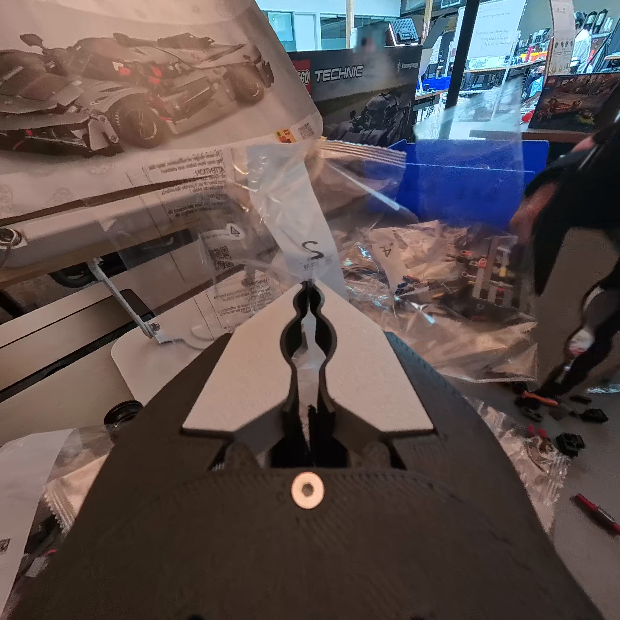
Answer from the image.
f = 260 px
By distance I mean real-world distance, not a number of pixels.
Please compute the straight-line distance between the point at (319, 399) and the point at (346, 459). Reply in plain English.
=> Straight-line distance, the point at (319, 399) to the point at (346, 459): 14.7 centimetres.
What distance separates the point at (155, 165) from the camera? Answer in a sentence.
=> The camera is separated from the point at (155, 165) by 18.9 centimetres.
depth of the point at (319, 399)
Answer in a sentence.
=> From where the picture was taken, the point at (319, 399) is about 7.8 centimetres away.
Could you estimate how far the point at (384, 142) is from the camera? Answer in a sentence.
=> The z-distance from the camera to the point at (384, 142) is 57.7 centimetres.
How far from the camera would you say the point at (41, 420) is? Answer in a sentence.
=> The depth at the point at (41, 420) is 25.9 centimetres.
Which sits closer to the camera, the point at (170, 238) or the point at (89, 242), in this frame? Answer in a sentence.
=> Depth-wise, of the point at (170, 238) and the point at (89, 242), the nearer is the point at (89, 242).
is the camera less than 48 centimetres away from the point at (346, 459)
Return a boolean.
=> true
